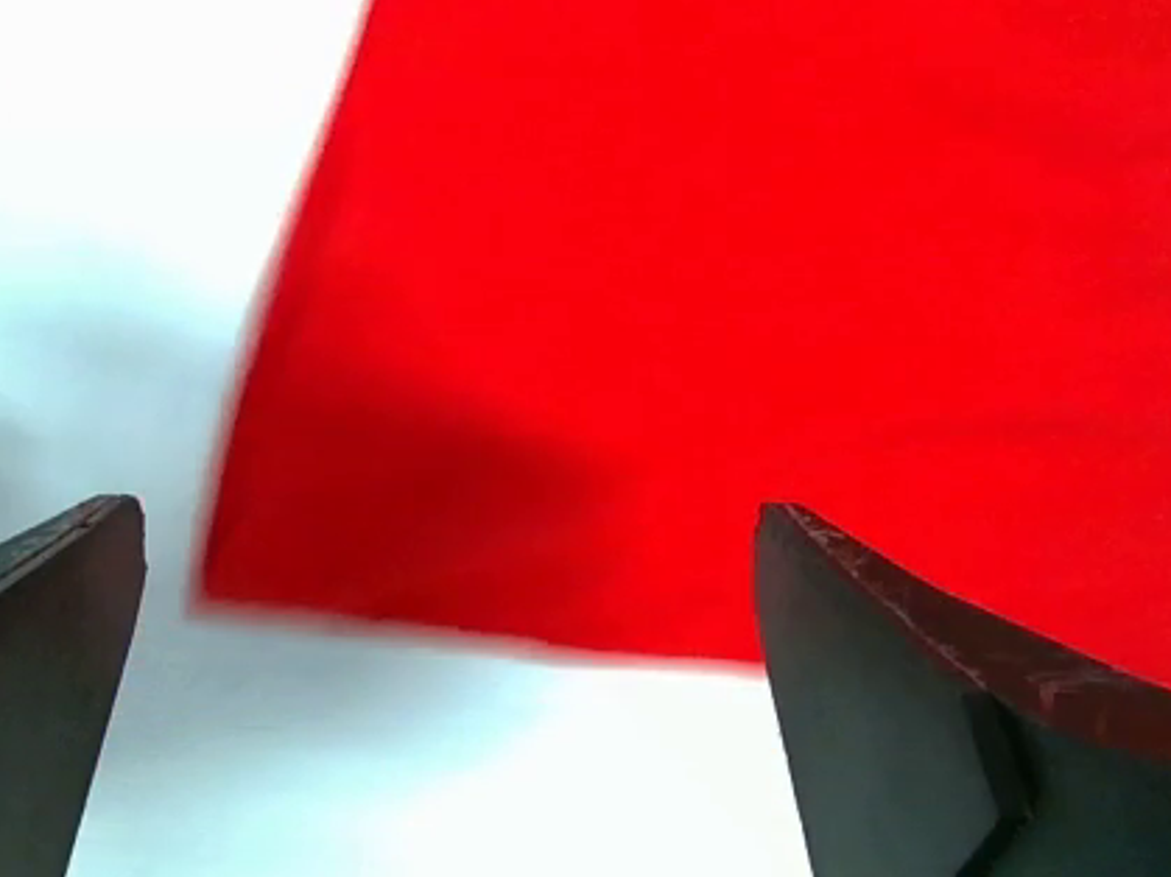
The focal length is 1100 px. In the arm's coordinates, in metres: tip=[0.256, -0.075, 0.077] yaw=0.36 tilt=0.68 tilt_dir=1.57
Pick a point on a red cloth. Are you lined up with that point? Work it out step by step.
Red cloth: at (867, 124)
Going straight down, the gripper lands at: (363, 407)
Offset right in the picture ≈ 0.101 m
Offset up in the picture ≈ 0.053 m
Picture right, in the arm's axes = (cos(yaw), sin(yaw)) = (cos(0.36), sin(0.36)) = (0.936, 0.352)
Picture up, in the arm's axes = (-sin(yaw), cos(yaw)) = (-0.352, 0.936)
Move = offset right × picture right + offset up × picture up = 0.101 × (0.936, 0.352) + 0.053 × (-0.352, 0.936) = (0.076, 0.085) m
New position = tip + move = (0.256, -0.075) + (0.076, 0.085) = (0.332, 0.010) m
Length of the move = √(0.076² + 0.085²) = 0.114 m
Lined up (within 0.02 m)? 0.114 ≥ 0.02, so no
